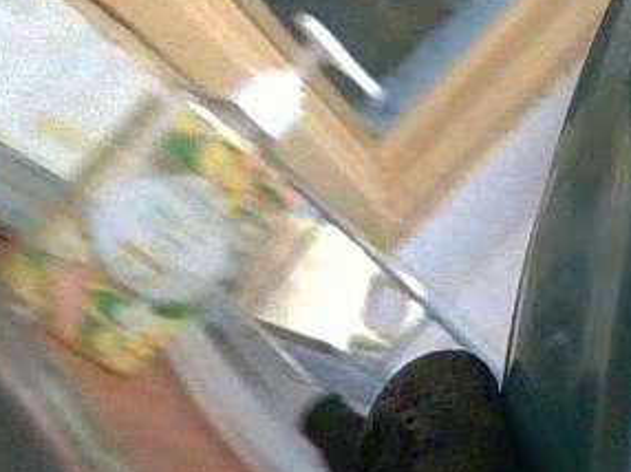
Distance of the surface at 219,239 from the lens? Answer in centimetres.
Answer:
About 42.1 centimetres
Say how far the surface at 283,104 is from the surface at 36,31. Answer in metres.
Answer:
About 0.129 metres
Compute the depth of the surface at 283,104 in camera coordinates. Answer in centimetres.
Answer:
About 43.2 centimetres
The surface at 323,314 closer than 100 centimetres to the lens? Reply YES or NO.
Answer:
YES
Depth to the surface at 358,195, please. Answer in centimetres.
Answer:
About 76.2 centimetres
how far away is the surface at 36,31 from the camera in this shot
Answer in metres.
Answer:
About 0.466 metres
